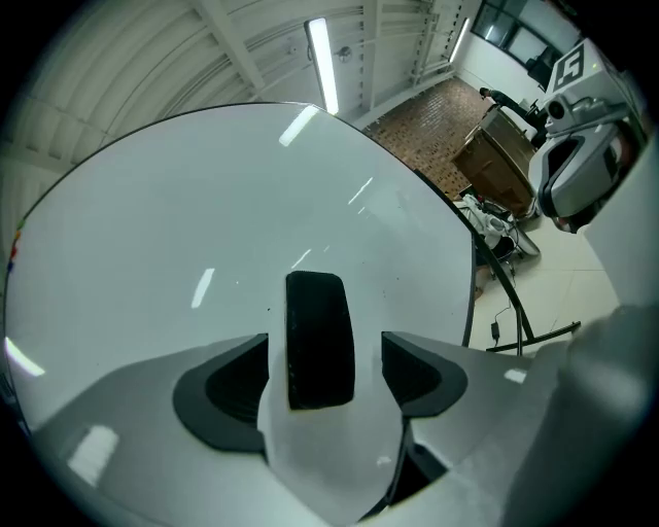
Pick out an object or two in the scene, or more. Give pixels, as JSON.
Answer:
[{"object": "eraser", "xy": [319, 339]}]

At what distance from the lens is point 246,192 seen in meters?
0.200

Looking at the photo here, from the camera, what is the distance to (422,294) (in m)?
0.217

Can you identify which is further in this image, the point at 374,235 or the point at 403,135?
the point at 403,135

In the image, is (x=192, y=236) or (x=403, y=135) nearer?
(x=192, y=236)

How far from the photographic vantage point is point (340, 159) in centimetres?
33.8

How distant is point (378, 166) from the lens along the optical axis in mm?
397

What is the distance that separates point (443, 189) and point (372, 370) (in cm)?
284.2

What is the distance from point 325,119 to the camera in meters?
0.497

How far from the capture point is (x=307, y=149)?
313mm

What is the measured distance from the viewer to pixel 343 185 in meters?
0.282

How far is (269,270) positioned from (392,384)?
0.148 metres

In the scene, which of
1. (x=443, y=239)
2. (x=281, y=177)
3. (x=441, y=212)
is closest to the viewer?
(x=281, y=177)

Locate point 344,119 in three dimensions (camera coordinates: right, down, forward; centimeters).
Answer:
(27.5, -279.1, 242.4)

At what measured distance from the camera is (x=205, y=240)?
0.494 feet

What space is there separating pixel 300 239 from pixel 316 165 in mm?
197

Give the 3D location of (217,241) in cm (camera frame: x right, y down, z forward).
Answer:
(-13.0, -2.3, 15.6)

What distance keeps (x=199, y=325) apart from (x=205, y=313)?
1.3 cm
